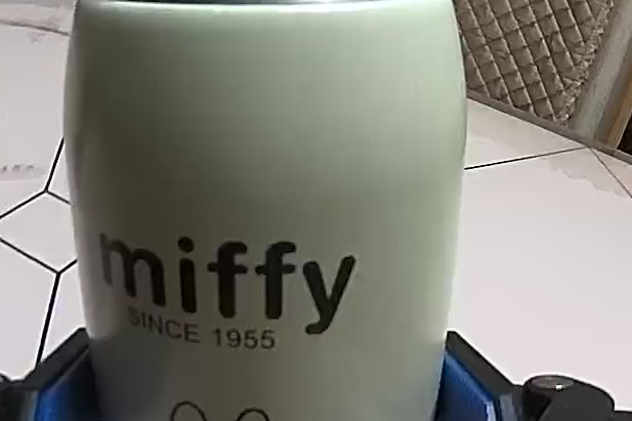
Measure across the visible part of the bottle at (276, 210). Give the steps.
True size ≈ 5.2 cm
Endpoints: (71, 210), (459, 210)
Apparent size = 459 − 71 = 388 px
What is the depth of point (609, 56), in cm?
122.4
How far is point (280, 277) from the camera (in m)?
0.09
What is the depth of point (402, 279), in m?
0.09
